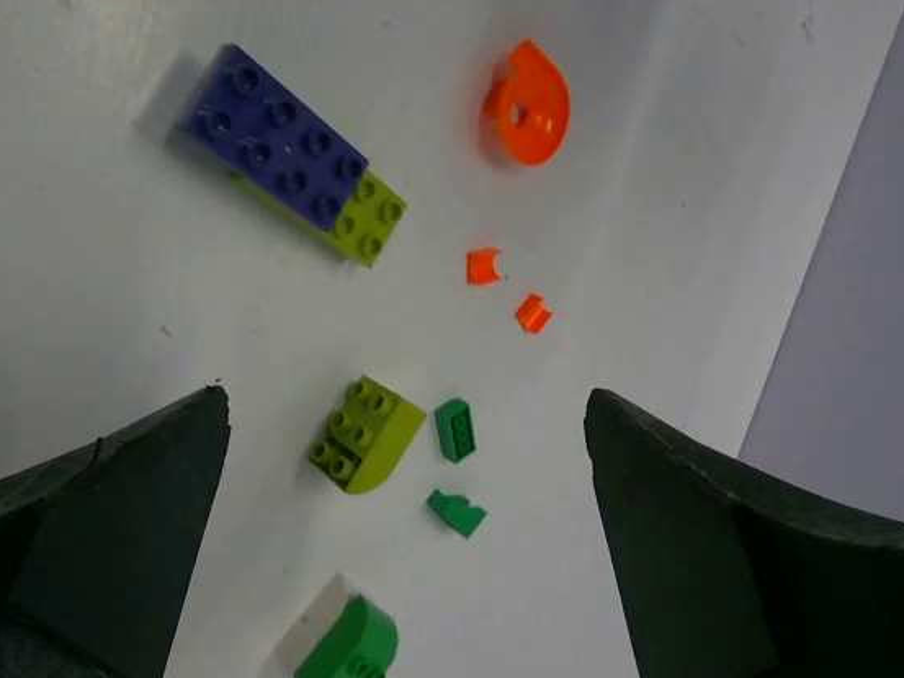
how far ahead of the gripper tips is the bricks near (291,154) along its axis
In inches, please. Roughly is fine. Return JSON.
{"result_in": 4}
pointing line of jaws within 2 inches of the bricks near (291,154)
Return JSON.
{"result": true}
